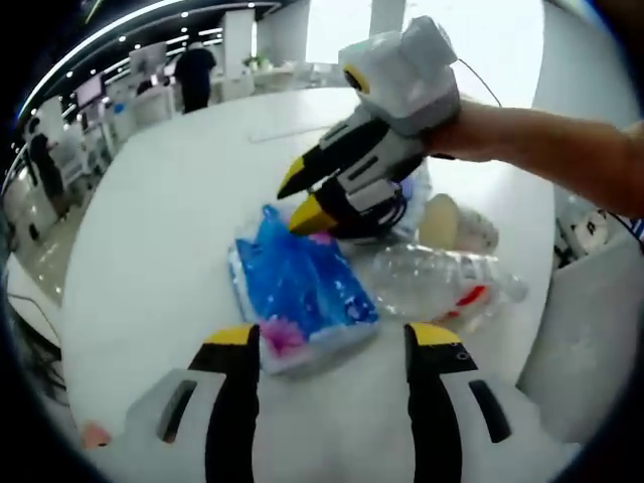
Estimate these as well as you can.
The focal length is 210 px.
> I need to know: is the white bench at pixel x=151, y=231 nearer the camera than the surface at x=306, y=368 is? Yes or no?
no
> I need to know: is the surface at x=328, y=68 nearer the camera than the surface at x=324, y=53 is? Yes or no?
yes
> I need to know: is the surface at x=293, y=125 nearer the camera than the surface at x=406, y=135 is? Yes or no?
no
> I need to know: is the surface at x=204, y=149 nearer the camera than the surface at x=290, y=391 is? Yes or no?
no
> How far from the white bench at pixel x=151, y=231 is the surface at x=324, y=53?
4398 mm
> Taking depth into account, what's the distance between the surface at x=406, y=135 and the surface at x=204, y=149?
430 mm
